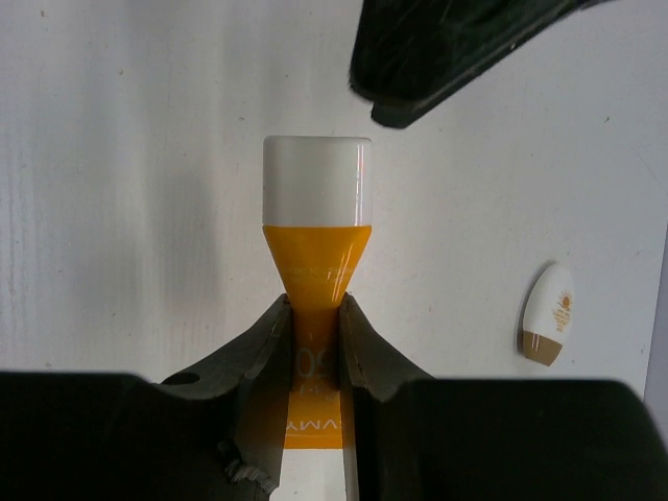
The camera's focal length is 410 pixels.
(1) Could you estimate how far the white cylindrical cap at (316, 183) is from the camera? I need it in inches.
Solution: approximately 4.7 in
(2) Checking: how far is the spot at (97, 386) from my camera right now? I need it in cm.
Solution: approximately 3.3 cm
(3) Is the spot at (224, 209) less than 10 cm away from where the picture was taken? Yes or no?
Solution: no
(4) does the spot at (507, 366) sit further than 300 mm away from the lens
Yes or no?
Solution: yes
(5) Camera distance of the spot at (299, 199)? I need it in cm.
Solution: approximately 12.1 cm
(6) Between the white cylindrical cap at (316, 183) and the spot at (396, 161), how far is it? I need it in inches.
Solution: approximately 7.6 in
